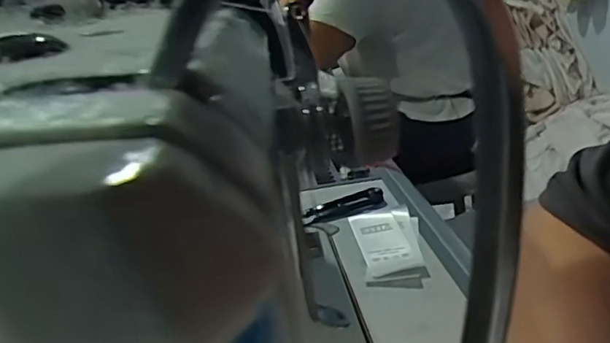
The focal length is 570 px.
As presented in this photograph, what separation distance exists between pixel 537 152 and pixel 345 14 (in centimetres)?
132.9

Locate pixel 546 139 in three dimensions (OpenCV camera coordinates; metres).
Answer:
(0.919, -0.121, 2.155)

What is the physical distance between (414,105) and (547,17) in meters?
1.586

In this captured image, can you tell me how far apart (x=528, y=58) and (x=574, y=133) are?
483mm

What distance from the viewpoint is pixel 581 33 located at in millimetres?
2352

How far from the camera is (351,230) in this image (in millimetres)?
504

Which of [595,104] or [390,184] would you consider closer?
[390,184]

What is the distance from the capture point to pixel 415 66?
125.5cm

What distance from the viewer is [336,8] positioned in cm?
106.9

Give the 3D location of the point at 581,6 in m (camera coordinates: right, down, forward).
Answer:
(1.130, -0.673, 2.313)

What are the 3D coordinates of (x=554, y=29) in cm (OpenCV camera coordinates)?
(112.1, -63.7, 253.6)

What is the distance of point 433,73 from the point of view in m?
1.284

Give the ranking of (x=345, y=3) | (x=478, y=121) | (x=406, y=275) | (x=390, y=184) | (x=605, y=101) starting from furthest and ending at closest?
1. (x=605, y=101)
2. (x=478, y=121)
3. (x=345, y=3)
4. (x=390, y=184)
5. (x=406, y=275)

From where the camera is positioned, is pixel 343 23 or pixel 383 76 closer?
pixel 343 23

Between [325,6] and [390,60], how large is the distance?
238 millimetres

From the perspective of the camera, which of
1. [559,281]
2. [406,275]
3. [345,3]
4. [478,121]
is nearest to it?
[559,281]

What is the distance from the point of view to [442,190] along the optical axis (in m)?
1.383

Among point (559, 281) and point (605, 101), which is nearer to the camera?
point (559, 281)

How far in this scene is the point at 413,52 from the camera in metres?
1.243

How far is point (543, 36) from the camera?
2.513 metres

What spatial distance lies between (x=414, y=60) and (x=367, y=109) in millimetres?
156

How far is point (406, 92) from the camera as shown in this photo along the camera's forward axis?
126.7cm

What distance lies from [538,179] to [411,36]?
1.028 metres
